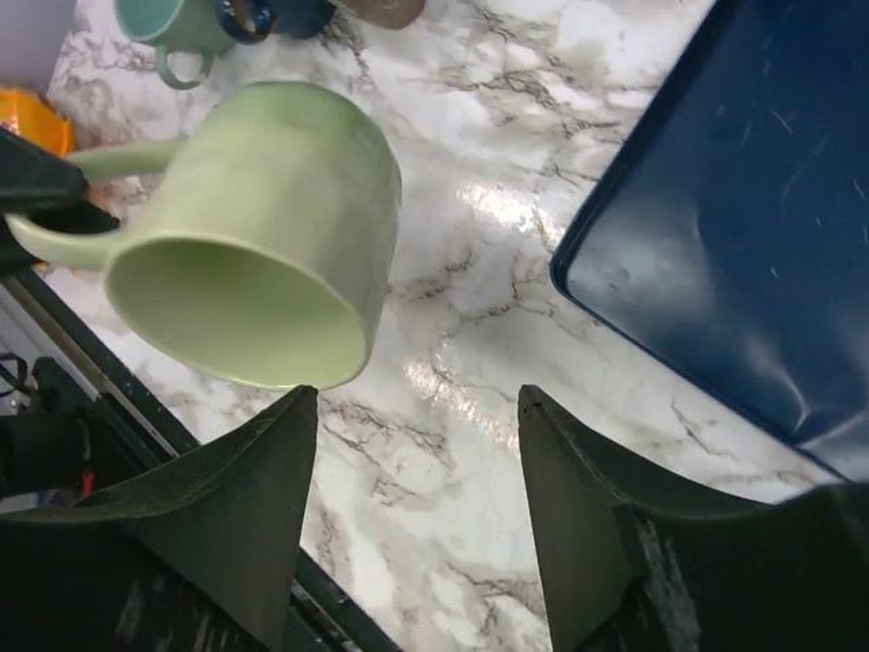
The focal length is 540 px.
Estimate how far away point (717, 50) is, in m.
0.24
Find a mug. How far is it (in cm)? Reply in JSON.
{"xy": [249, 272], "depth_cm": 19.9}
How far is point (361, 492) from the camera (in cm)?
31.9
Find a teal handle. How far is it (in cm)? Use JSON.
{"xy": [83, 251], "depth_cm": 16.6}
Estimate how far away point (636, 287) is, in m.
0.25
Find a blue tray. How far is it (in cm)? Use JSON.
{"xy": [716, 245], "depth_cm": 23.5}
